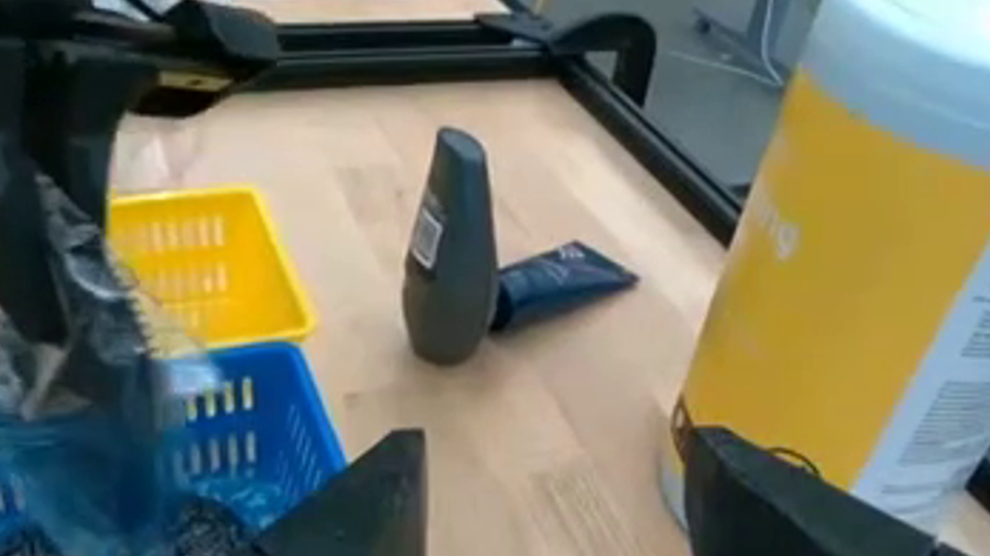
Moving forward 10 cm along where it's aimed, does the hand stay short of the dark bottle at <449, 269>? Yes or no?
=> yes
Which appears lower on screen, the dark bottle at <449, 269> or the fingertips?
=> the fingertips
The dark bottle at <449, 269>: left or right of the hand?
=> left
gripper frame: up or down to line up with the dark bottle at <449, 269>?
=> down
